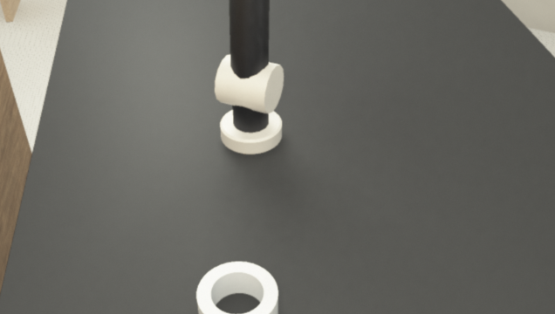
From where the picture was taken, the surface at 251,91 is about 116.4 cm away.
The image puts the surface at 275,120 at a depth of 127.1 cm.
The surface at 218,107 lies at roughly 136.6 cm from the camera.
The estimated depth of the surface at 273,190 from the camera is 116.8 cm.
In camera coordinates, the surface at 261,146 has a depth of 123.4 cm.
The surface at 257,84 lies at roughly 115.9 cm from the camera.
